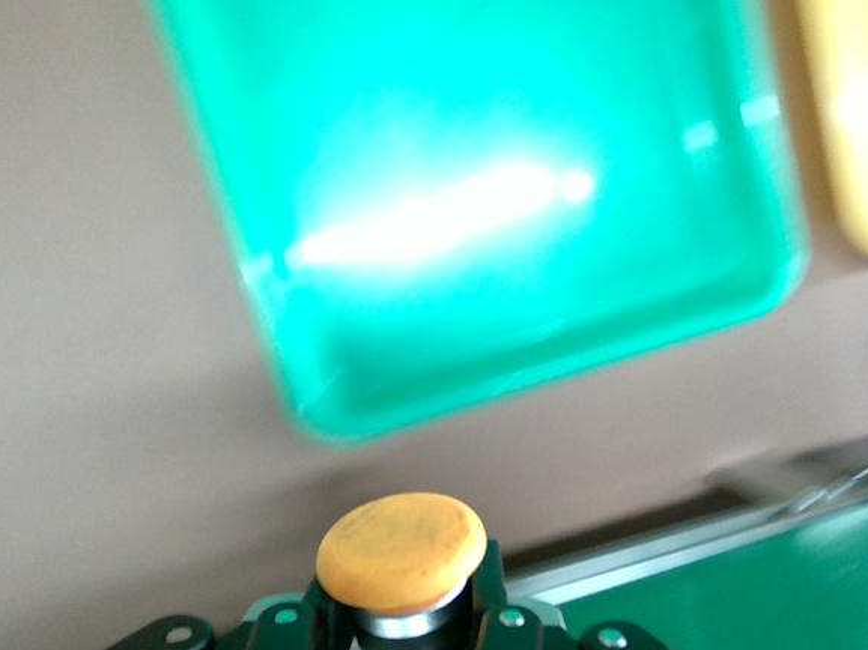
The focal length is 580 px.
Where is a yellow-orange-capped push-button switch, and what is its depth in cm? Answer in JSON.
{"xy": [403, 549], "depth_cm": 13.0}
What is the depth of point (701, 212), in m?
0.29
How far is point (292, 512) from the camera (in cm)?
29.2
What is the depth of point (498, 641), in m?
0.11
